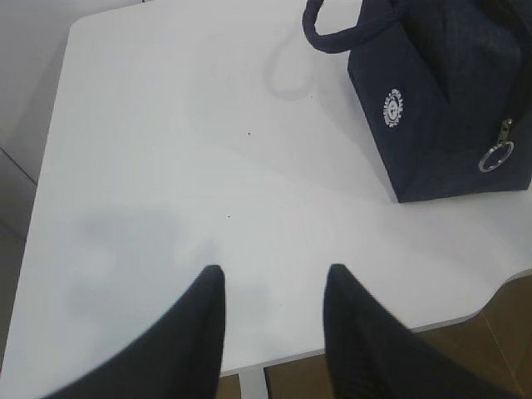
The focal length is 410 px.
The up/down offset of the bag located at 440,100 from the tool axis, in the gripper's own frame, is 0.03 m up.
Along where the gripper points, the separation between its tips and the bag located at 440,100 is 0.20 m.
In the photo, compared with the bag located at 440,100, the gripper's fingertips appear lower.
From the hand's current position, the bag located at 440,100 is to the right.
